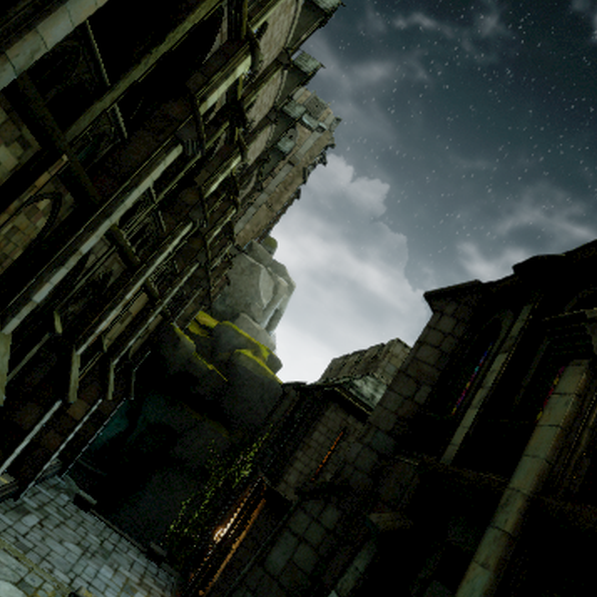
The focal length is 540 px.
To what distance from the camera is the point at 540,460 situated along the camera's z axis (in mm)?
4802

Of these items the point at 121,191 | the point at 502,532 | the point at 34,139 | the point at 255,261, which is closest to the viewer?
the point at 502,532

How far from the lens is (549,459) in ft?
15.6

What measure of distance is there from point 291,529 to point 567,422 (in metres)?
5.80

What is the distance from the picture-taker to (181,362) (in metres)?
30.9

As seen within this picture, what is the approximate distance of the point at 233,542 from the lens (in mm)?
22455

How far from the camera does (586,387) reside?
4.91 metres

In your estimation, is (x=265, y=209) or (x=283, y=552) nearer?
(x=283, y=552)

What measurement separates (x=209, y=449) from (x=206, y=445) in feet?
0.90

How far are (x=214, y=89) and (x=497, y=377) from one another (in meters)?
9.50

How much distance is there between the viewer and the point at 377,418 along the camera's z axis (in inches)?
380

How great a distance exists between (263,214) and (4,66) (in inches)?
1631

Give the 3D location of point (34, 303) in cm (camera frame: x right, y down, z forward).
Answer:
(-543, 1, 1166)

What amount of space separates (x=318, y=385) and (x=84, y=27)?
18.4 meters

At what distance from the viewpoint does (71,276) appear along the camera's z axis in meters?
14.1

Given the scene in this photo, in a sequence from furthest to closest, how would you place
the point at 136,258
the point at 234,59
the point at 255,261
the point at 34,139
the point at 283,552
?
the point at 255,261 → the point at 136,258 → the point at 234,59 → the point at 283,552 → the point at 34,139

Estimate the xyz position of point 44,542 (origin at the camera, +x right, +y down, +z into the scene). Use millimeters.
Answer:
(-8524, 8079, 20144)

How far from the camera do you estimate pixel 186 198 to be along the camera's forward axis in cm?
1815

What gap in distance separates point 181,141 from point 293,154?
37384mm

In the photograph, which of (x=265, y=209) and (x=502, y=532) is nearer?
(x=502, y=532)

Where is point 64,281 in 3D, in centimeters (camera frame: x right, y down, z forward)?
(-583, -53, 1400)

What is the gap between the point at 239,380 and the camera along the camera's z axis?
35.1 meters
